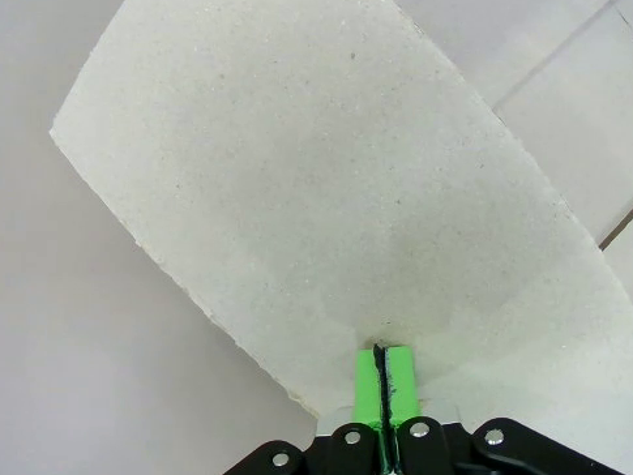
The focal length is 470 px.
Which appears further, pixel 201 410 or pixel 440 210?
pixel 201 410

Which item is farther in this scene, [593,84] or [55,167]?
[55,167]

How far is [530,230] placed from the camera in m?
0.119

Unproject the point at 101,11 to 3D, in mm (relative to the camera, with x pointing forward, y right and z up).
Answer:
(217, -117, 121)

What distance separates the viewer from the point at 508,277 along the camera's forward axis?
0.412ft

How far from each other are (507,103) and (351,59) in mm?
132

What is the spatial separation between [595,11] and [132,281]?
293 millimetres

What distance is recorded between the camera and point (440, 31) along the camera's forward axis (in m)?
0.210

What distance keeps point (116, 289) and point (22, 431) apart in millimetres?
160

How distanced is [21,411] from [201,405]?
0.149 meters

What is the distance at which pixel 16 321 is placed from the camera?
262mm

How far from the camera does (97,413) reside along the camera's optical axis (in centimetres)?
27.3

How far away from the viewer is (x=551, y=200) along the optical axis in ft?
0.375

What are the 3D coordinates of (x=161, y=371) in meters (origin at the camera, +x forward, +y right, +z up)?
(0.261, -0.092, -0.078)

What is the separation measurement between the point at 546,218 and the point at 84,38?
0.239m

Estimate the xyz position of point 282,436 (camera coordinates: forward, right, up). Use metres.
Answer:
(0.266, -0.021, -0.119)

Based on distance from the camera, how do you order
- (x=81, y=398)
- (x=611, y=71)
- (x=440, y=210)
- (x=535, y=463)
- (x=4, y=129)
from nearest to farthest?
1. (x=535, y=463)
2. (x=440, y=210)
3. (x=611, y=71)
4. (x=4, y=129)
5. (x=81, y=398)

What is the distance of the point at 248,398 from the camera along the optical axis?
26.1cm

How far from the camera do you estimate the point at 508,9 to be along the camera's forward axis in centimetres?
20.5

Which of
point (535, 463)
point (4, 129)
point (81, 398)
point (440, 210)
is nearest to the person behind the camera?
point (535, 463)

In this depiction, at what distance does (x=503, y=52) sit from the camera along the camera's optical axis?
0.210m

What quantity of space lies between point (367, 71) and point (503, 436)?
0.095 metres

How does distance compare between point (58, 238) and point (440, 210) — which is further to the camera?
point (58, 238)
